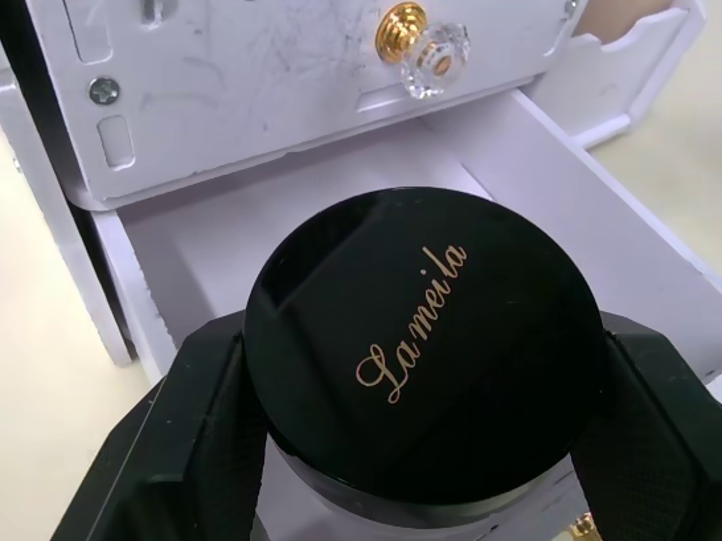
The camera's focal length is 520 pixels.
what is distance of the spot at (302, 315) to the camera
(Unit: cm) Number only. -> 7.7
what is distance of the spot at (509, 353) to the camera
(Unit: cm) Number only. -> 7.4
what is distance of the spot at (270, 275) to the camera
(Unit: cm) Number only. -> 8.1
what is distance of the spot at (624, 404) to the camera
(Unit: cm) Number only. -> 6.9
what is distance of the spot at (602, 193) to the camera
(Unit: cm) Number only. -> 16.6
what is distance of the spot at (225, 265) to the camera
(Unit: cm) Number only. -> 16.6
